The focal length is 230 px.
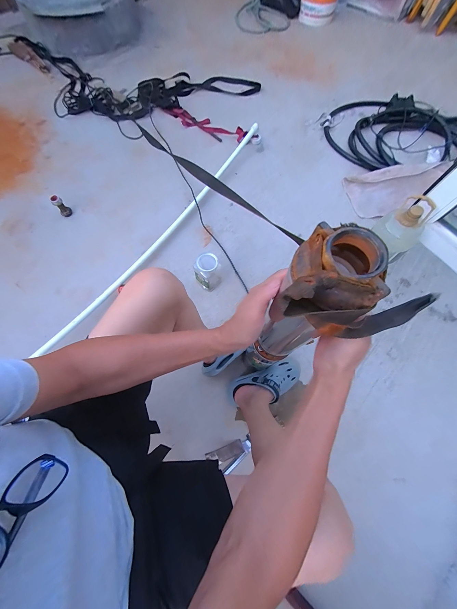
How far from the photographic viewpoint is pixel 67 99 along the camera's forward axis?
3.706 ft

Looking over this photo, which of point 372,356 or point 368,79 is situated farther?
point 368,79

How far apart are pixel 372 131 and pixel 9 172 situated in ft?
6.257

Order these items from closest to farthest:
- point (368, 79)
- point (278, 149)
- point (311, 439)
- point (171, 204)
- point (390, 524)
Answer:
point (311, 439), point (390, 524), point (171, 204), point (278, 149), point (368, 79)

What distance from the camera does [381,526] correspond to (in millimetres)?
705

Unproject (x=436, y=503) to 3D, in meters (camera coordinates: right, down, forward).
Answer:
(0.628, 0.602, 0.688)

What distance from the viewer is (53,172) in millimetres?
1066

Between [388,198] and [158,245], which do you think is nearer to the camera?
[158,245]

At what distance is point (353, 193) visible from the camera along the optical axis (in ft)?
3.581

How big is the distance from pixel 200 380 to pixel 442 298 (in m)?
1.027

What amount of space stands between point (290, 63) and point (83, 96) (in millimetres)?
1278

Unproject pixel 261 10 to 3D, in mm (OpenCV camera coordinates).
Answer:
(227, -2043, 1583)

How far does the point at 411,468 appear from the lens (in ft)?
2.364

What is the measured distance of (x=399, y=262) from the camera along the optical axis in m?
0.977

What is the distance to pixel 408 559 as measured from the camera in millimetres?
677

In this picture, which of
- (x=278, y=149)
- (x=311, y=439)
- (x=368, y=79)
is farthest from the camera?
(x=368, y=79)

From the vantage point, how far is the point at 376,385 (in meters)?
0.807

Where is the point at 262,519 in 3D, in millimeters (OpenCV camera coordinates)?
(38, 238, 251)

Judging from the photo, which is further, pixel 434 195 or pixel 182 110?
pixel 182 110

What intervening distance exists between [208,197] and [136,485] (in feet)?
3.414

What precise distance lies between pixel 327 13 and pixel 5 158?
2252mm

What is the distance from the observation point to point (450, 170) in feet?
2.286

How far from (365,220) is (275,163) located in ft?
1.726
